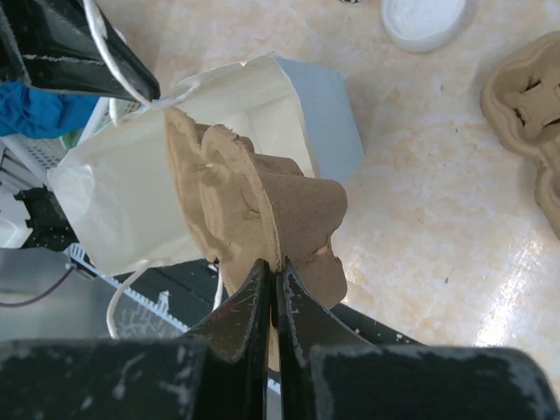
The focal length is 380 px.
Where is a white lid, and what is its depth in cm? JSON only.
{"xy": [420, 21], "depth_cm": 43.6}
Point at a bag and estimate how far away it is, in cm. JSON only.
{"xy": [273, 96], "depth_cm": 26.9}
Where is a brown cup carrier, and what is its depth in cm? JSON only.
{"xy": [554, 94], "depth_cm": 39.0}
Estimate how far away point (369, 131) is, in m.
0.497
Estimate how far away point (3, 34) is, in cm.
22.9
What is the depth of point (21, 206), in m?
0.539
